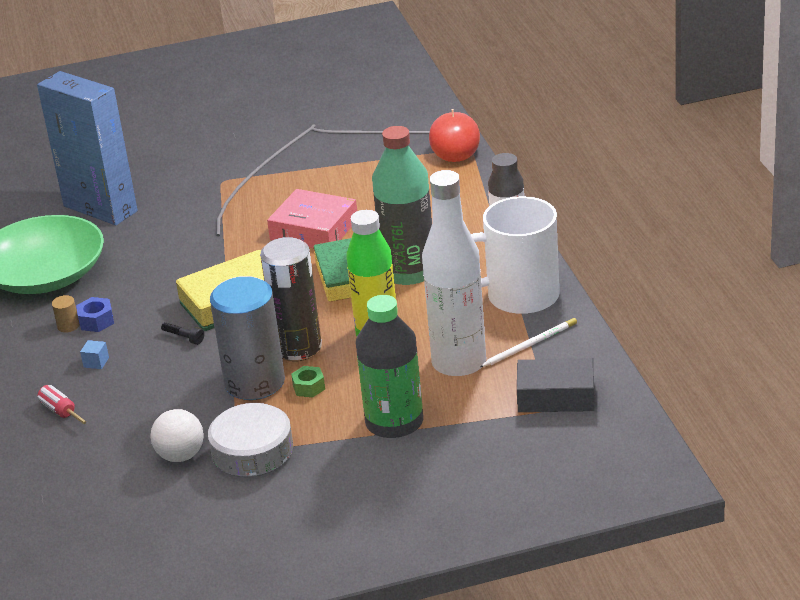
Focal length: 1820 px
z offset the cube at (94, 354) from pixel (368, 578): 0.30m
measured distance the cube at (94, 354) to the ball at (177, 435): 0.22m
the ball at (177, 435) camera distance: 1.85m
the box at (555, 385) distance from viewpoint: 1.89m
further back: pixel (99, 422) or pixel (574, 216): pixel (574, 216)
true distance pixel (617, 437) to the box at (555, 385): 0.08m
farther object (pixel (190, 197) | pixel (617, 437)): pixel (190, 197)
